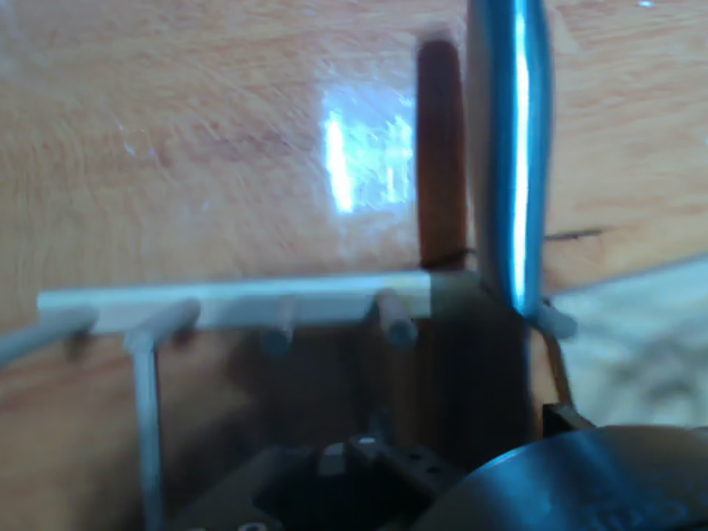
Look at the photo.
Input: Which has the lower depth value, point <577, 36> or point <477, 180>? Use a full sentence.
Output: Of the two, point <577, 36> and point <477, 180>, the one nearest the camera is point <477, 180>.
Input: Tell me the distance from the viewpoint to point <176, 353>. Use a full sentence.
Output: In camera coordinates, point <176, 353> has a depth of 12.0 inches.
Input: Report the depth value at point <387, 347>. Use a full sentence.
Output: Relative to the camera, point <387, 347> sits at a depth of 12.2 inches.
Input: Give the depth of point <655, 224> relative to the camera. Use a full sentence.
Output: Point <655, 224> is at a depth of 12.2 inches.
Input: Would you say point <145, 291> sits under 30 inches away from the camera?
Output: Yes.
